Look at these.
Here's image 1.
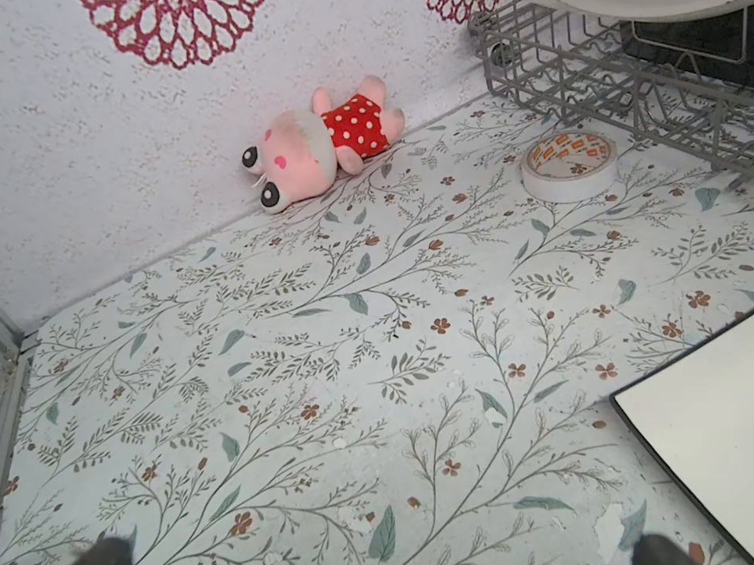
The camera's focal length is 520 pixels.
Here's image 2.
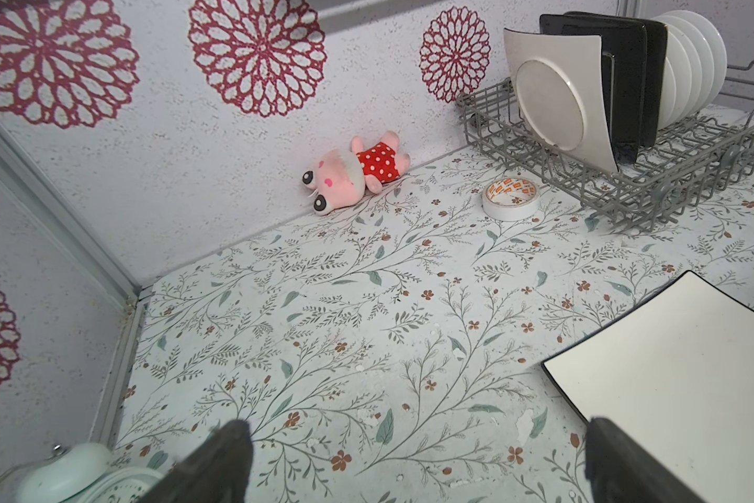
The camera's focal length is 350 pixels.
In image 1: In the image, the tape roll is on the right.
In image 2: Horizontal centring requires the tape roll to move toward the left.
